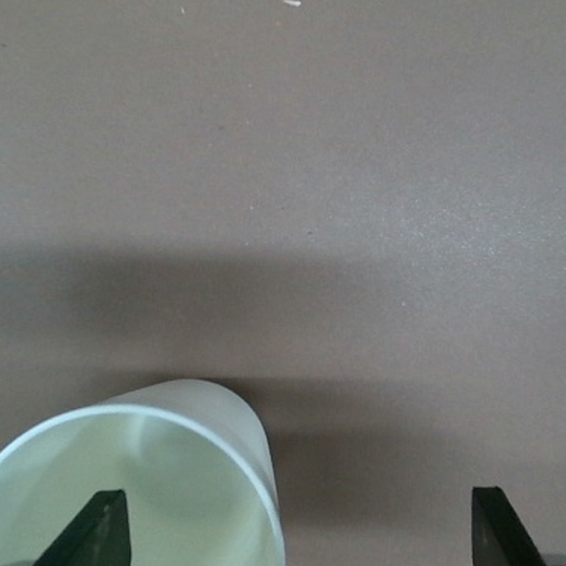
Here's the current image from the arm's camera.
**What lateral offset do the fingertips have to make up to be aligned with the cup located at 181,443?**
Left by 4.5 centimetres

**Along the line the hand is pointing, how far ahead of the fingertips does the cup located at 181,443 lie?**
4.6 centimetres

